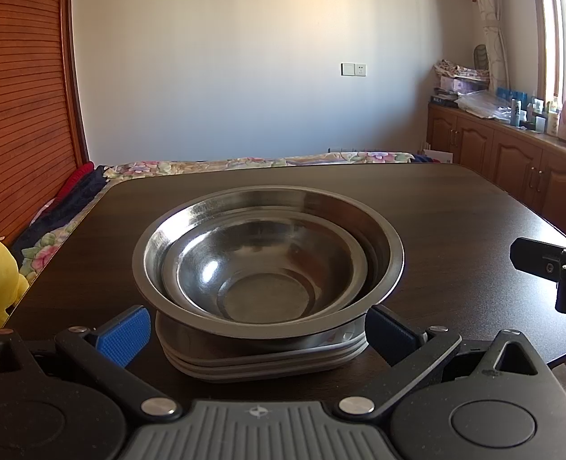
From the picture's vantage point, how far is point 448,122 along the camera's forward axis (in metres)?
1.94

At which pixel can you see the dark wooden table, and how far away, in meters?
(458,215), 0.417 meters

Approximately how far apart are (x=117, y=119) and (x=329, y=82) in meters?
1.47

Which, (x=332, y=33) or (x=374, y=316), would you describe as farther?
(x=332, y=33)

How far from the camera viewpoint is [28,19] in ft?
2.30

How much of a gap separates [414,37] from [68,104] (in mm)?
2143

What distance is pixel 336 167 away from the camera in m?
0.58

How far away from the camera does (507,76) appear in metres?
1.64

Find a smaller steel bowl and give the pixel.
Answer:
(266, 274)

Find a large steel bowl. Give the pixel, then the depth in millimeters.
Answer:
[383,243], 223 millimeters

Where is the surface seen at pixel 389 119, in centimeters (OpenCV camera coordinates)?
(75.4, -77.2, 219.8)

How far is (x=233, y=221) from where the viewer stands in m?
0.27

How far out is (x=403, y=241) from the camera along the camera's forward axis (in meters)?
0.36

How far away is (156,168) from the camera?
143.5 cm

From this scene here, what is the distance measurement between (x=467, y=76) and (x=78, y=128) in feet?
7.26

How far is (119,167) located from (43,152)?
1.590 ft

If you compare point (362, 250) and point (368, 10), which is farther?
point (368, 10)

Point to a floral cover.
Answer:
[211,165]

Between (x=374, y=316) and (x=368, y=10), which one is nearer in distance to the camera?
(x=374, y=316)

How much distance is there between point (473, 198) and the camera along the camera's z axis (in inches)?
18.41

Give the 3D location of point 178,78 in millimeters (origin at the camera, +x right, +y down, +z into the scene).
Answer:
(-670, -997, 1958)
